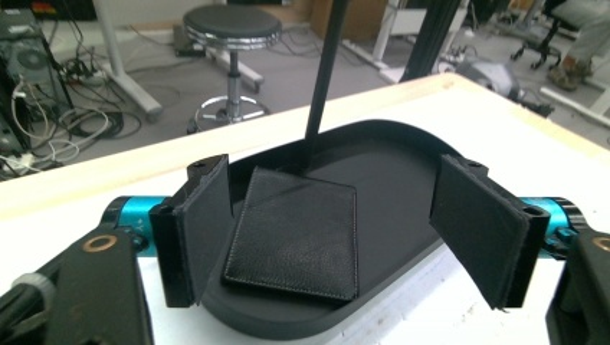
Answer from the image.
estimated depth of the tray at (402, 178)	34.0cm
depth difference (the point at (248, 65) farther than the wallet at (292, 232))	168.4cm
spatial distance the wallet at (292, 232) to the tray at (402, 178)	15.5cm
line length the point at (68, 213) to the point at (488, 51)	332.9cm
